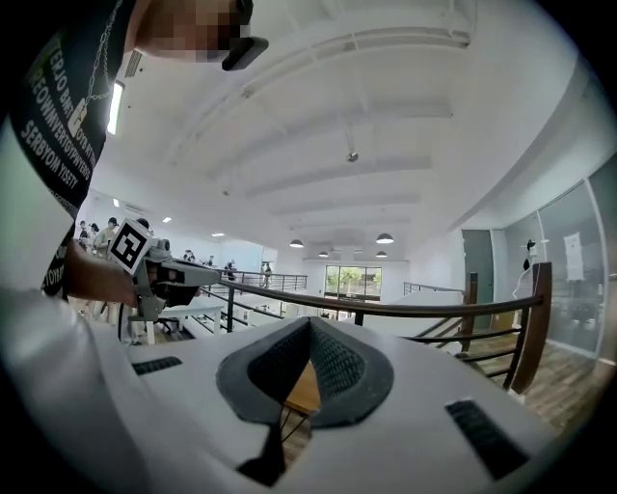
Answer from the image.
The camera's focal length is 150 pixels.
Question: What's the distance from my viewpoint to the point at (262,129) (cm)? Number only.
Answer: 239.8

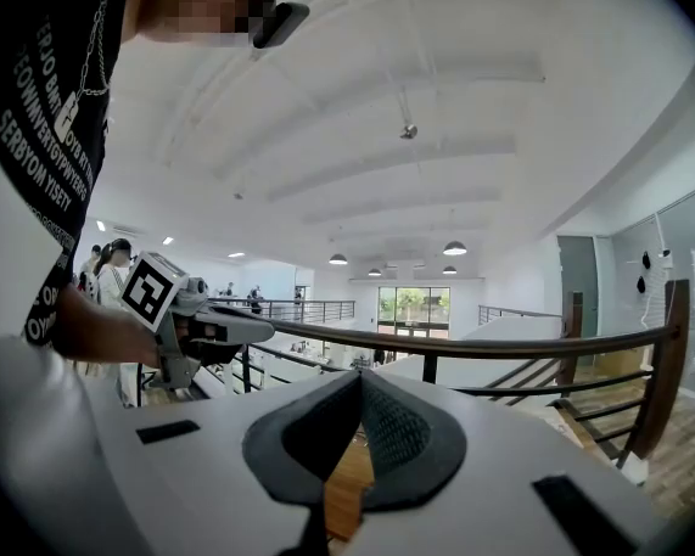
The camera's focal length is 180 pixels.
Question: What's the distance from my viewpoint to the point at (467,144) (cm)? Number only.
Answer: 243.3

